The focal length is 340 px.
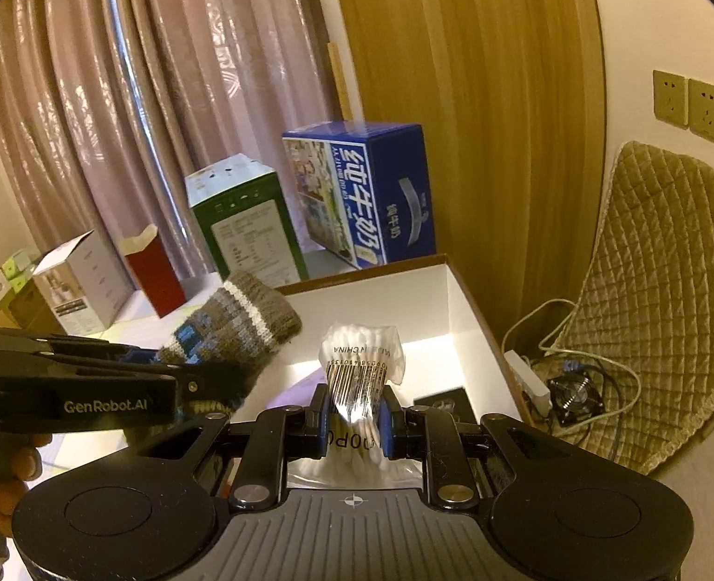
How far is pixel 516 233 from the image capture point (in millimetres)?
653

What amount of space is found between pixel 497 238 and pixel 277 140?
0.971 metres

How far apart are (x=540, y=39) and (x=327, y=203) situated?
49.2cm

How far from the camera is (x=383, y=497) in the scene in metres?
0.055

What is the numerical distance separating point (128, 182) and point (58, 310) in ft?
3.180

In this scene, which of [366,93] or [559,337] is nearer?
[366,93]

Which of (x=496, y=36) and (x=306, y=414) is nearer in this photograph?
(x=306, y=414)

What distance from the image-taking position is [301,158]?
0.545 meters

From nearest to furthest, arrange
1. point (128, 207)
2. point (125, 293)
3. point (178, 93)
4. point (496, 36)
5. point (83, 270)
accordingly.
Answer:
point (496, 36) → point (83, 270) → point (125, 293) → point (178, 93) → point (128, 207)

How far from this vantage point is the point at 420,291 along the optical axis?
370 mm

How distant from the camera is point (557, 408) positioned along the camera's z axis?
597 mm

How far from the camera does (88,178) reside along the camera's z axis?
3.901 feet

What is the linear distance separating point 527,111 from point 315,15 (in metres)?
0.953

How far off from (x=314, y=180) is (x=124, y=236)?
1.334 m

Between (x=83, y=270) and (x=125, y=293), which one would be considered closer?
(x=83, y=270)

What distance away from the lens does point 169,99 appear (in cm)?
108.7

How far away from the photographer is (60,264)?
19.03 inches

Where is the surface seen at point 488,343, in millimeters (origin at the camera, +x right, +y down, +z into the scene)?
(102, 39, 253)

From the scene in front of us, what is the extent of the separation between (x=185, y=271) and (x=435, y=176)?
124.6 centimetres

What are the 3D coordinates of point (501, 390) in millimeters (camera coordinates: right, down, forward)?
(105, 71, 232)

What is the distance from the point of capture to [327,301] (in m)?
0.367

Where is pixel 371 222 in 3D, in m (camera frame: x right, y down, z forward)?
(0.019, -0.089, 0.450)

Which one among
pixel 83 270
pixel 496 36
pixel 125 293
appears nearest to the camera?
pixel 496 36
